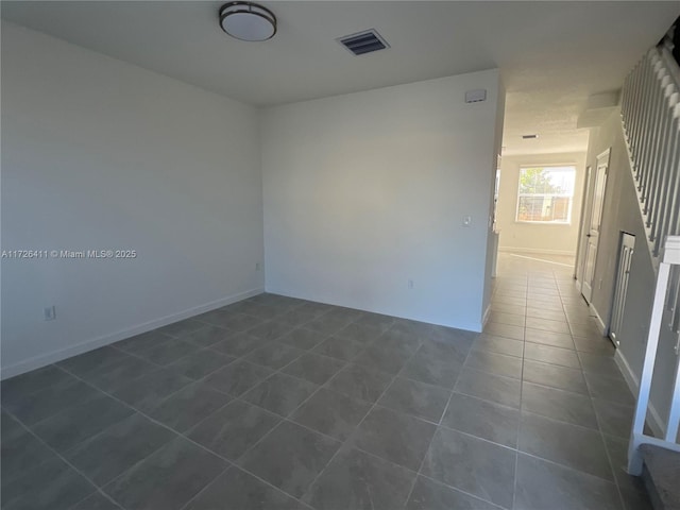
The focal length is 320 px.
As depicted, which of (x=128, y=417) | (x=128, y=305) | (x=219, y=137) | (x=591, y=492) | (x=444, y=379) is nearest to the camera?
(x=591, y=492)

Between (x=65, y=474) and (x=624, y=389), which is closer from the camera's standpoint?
(x=65, y=474)

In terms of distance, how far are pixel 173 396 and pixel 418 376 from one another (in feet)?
6.17

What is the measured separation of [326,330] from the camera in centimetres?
358

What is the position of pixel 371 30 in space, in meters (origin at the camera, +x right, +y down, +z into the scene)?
(0.24, -1.71, 2.45)

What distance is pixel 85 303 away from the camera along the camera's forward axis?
297cm

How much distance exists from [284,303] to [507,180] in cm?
759

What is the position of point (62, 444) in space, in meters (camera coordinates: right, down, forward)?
(-1.62, 1.11, 1.88)

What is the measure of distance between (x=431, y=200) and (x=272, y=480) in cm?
296

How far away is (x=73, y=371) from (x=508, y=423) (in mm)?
3361

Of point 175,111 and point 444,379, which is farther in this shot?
point 175,111

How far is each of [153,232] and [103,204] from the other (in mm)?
539

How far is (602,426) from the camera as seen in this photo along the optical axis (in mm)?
2053

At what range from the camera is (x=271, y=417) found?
7.04 ft

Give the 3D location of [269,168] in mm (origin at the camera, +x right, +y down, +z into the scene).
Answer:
(-1030, -1262, 4691)

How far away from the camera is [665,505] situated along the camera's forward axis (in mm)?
1346

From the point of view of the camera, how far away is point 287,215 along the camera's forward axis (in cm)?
467

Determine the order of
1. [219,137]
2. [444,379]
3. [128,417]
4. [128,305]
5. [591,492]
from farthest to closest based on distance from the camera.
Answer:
[219,137]
[128,305]
[444,379]
[128,417]
[591,492]

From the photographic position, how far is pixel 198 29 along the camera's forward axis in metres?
2.45

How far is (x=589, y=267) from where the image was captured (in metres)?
4.77

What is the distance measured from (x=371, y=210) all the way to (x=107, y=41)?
9.63 ft

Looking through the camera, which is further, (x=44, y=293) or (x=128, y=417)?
(x=44, y=293)

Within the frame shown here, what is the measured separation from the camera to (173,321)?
373cm
